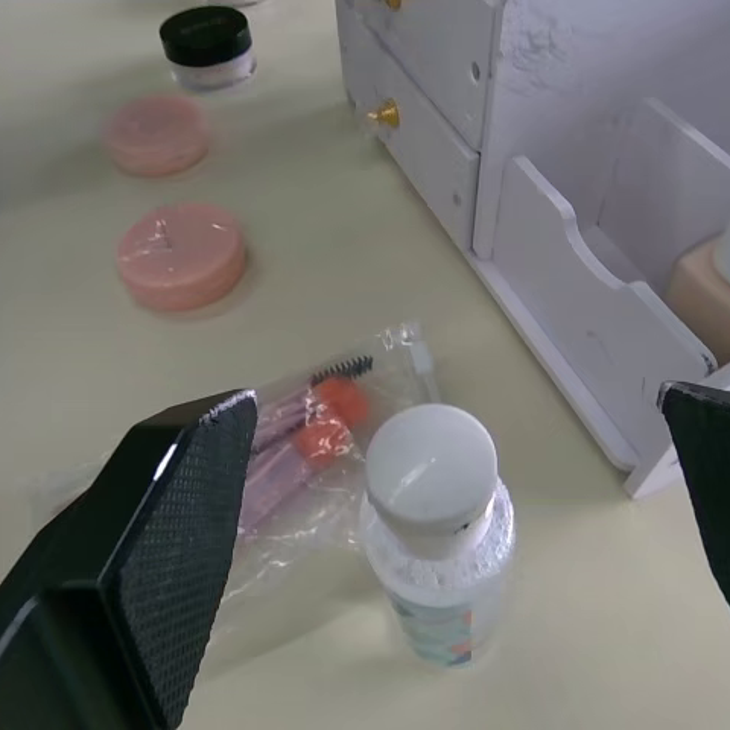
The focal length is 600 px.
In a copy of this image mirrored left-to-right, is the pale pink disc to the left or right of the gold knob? Right
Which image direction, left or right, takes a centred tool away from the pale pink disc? Right
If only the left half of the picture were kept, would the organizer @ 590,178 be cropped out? Yes
